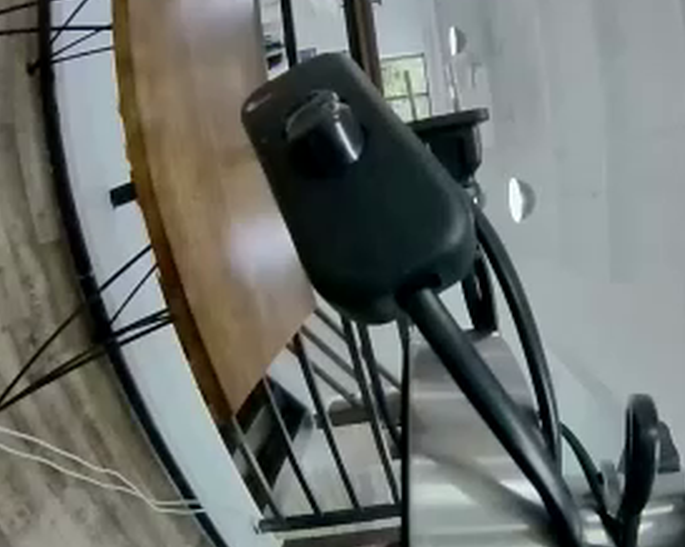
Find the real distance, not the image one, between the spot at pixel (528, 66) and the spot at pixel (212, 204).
It comes to 615.7 centimeters.
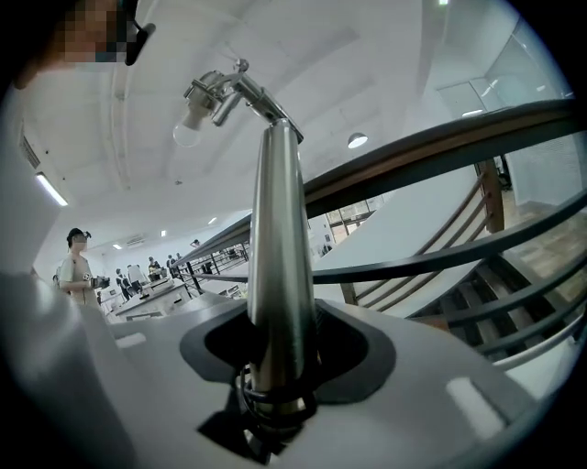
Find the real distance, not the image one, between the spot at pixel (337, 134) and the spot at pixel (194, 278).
It comes to 490.6 centimeters.
